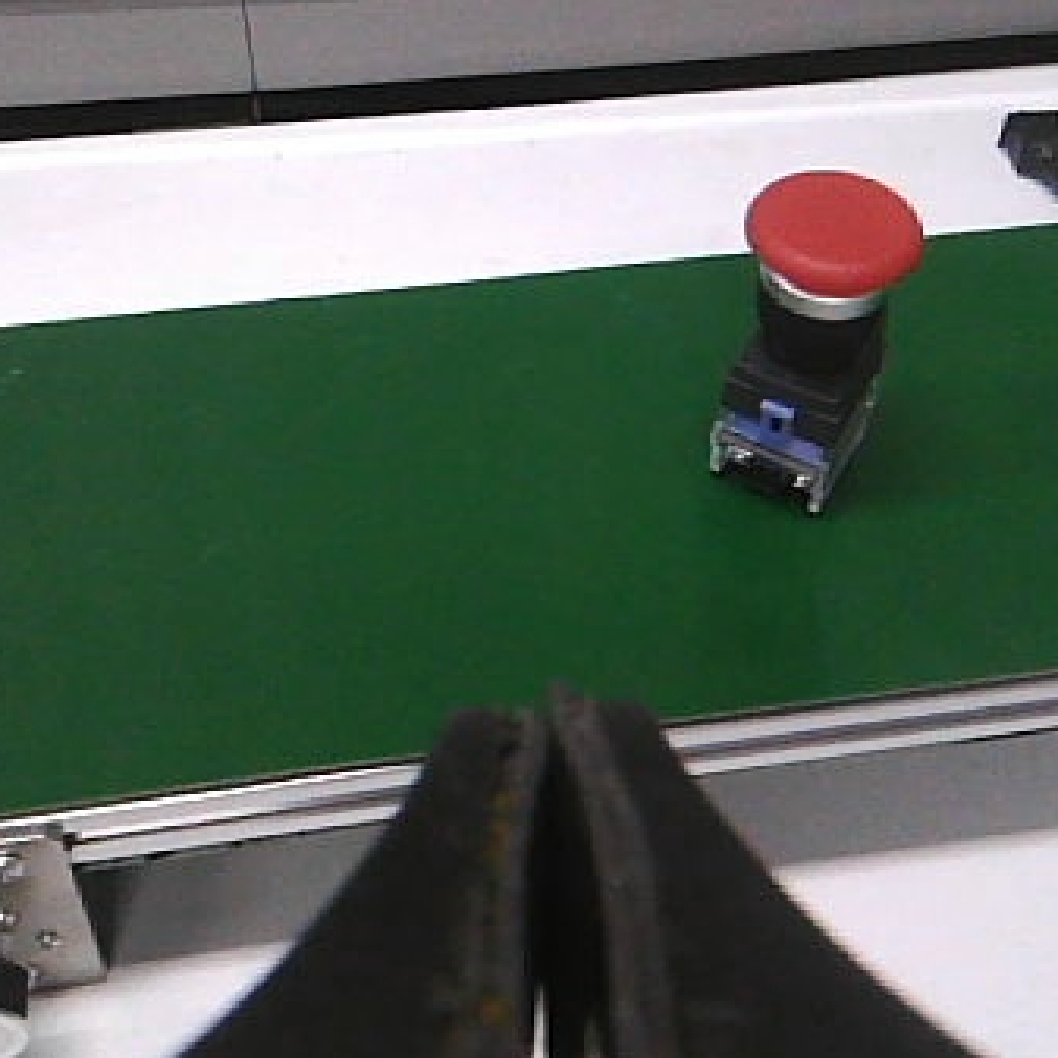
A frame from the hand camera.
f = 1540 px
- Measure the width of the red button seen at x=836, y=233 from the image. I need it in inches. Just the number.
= 1.4
